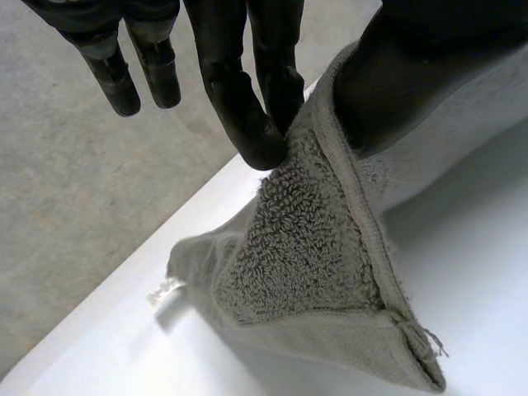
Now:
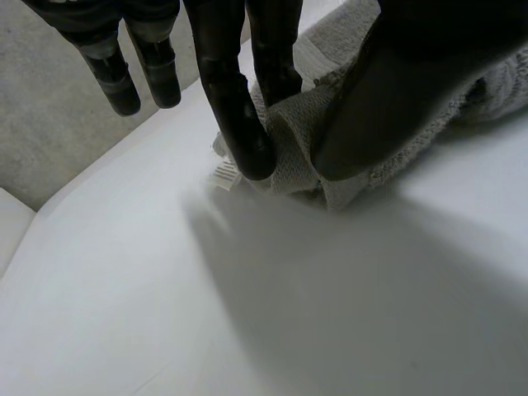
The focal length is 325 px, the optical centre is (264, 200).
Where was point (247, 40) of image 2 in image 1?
[200, 189]
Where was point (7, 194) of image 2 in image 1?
out of view
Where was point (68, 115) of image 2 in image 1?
[33, 283]
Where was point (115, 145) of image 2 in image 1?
[81, 303]
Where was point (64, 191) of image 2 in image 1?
[27, 365]
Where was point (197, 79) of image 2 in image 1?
[159, 229]
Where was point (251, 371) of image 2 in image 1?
out of view
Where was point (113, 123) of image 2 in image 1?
[79, 281]
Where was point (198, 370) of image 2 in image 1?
out of view
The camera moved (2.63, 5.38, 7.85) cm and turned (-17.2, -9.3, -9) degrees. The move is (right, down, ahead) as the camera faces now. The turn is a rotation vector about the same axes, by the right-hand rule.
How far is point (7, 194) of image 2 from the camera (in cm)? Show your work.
Same point in image 1: out of view, so can't triangulate
Depth by eye ≈ 55.2 cm
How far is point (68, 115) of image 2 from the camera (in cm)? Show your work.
Same point in image 1: (33, 283)
Lens distortion: small
Without the rotation = (33, 283) rotated by (17.2, 9.3, 9) degrees = (106, 152)
Shift in x = 106 − 68 = 38 px
Pixels from centre = 106 − 264 = -158 px
Depth = (focal length × move right − pixels from centre × move ahead) ÷ shift = (325 × 2.63 − (-158) × 7.85) ÷ 38 = (854.75 − (-1240.3)) ÷ 38 = 2095.05 ÷ 38 = 55.1 cm
